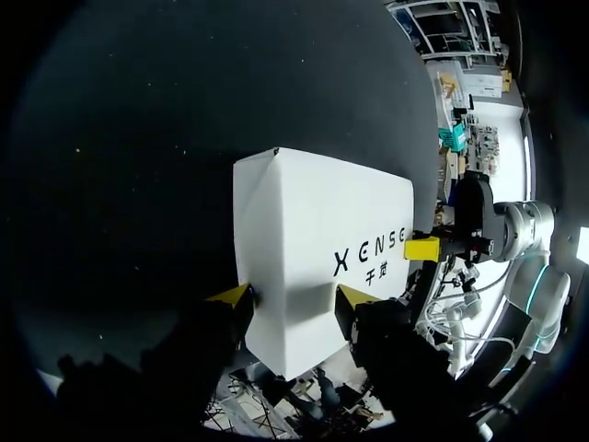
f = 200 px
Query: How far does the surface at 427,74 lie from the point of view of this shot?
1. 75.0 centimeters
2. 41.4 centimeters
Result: 2
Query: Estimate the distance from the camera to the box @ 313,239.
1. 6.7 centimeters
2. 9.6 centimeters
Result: 2
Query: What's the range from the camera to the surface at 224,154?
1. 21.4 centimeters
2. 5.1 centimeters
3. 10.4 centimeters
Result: 3
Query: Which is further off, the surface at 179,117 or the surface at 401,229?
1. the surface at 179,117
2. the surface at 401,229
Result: 2
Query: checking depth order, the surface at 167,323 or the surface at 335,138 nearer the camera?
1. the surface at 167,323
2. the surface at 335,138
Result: 1
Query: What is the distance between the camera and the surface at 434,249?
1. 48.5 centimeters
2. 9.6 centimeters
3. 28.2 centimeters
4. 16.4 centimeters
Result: 4
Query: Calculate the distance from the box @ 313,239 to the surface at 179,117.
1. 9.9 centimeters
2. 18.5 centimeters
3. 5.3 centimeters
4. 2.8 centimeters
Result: 1
